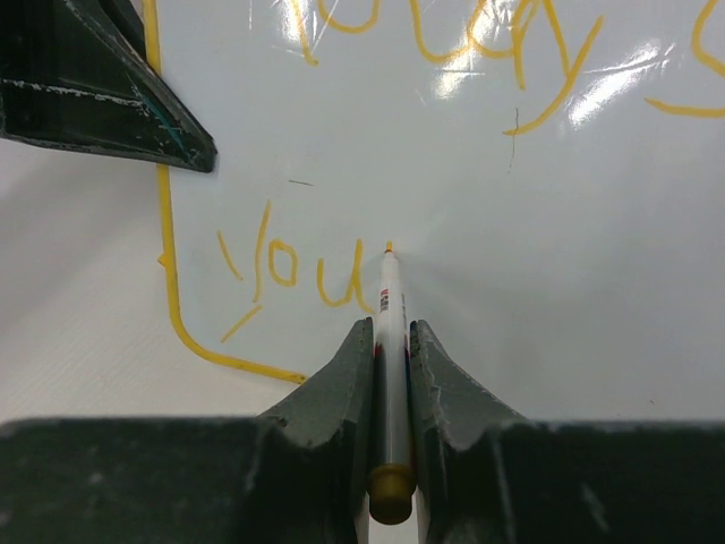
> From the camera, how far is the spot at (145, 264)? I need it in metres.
0.334 m.
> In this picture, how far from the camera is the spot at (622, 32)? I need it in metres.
0.162 m.
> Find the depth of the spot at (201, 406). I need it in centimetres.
28.6 cm.
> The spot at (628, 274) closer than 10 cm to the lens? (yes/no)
No.
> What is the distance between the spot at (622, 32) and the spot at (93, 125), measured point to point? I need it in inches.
8.4 in.
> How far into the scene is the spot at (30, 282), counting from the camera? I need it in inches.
13.0 in.
